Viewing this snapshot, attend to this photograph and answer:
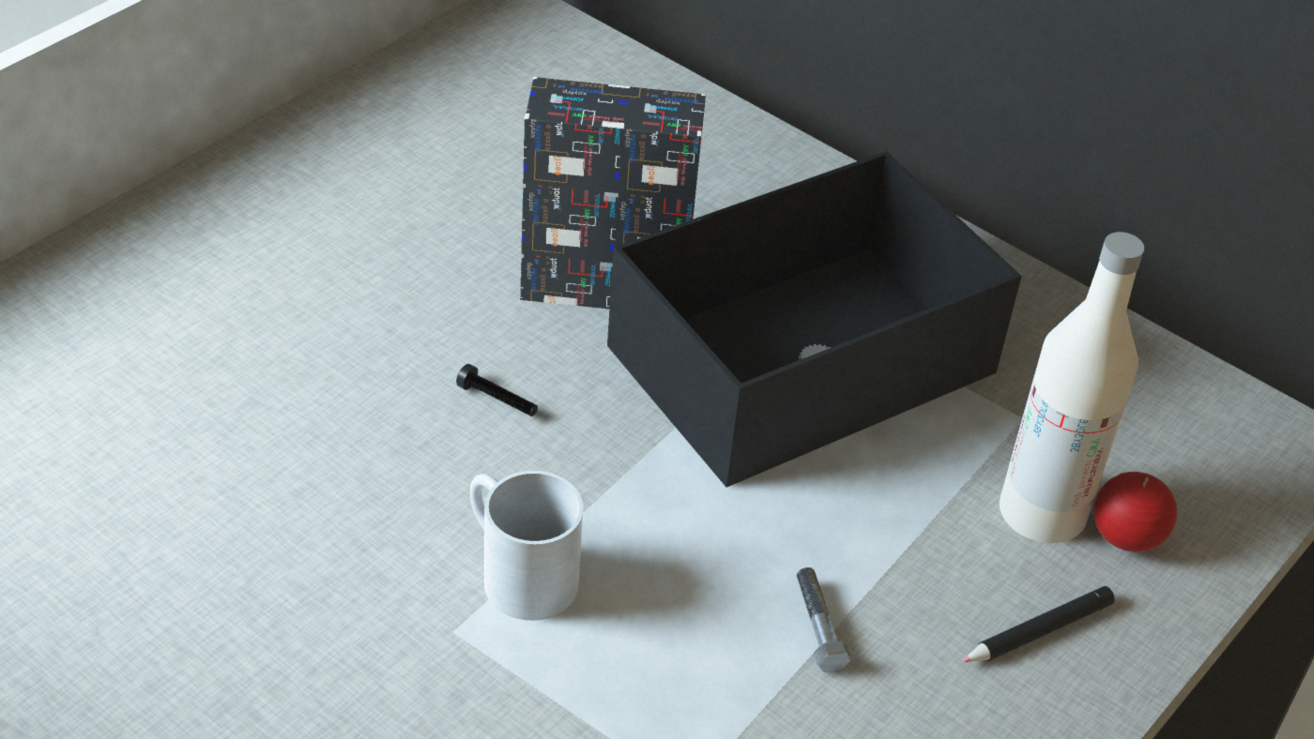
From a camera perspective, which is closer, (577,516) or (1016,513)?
(577,516)

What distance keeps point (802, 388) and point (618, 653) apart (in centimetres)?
27.8

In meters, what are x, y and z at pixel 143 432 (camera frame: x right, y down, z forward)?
(-0.442, 0.055, 1.681)

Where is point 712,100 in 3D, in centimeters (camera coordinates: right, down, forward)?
(5.9, -28.6, 207.9)

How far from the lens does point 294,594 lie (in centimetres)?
156.6

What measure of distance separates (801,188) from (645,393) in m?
0.240

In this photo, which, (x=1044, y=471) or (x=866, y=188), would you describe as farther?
(x=866, y=188)

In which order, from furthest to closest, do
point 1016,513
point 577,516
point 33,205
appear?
point 33,205 → point 1016,513 → point 577,516

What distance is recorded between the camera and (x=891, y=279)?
1.885 m

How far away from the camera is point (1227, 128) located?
1831 mm

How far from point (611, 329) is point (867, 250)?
295 mm

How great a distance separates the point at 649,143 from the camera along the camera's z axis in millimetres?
1693

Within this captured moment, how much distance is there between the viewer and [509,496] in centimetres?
155.9

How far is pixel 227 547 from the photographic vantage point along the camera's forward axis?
5.237 feet

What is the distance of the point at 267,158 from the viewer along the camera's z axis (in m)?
1.959

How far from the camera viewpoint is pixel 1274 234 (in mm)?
1858

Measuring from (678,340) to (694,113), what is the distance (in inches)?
8.08
